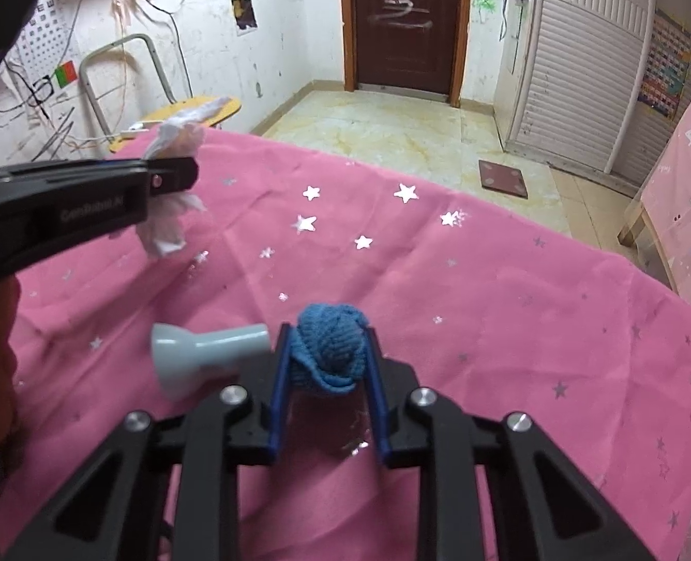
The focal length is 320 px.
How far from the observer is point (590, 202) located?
138.8 centimetres

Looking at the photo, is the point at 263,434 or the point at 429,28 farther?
the point at 429,28

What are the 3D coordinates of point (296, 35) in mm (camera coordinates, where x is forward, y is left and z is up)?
(1744, 321, 1730)

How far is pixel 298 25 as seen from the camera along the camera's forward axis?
1.71m

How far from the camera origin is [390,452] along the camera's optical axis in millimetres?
68

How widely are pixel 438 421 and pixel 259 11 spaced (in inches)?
79.93

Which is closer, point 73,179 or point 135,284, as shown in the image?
point 73,179

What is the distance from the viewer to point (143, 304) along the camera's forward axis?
0.15 metres

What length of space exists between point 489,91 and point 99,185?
2529mm

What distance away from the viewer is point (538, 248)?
6.72 inches

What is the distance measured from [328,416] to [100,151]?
3.745 feet

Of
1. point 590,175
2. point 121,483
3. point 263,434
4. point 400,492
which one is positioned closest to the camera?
point 121,483

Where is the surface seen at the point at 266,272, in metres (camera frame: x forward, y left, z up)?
(0.163, 0.041, 0.004)

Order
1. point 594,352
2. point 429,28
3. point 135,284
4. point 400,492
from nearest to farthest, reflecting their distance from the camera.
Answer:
1. point 400,492
2. point 594,352
3. point 135,284
4. point 429,28

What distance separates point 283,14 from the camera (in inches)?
58.90

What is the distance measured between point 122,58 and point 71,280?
1.08 meters

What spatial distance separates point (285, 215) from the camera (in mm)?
188

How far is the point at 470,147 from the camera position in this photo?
166.4 cm

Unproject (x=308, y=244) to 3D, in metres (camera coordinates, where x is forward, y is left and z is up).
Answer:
(0.175, 0.021, 0.020)

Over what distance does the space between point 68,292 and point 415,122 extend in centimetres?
207.8

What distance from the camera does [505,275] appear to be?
0.526ft

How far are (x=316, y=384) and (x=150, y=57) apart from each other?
129.9 cm

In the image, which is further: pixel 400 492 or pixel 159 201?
pixel 159 201
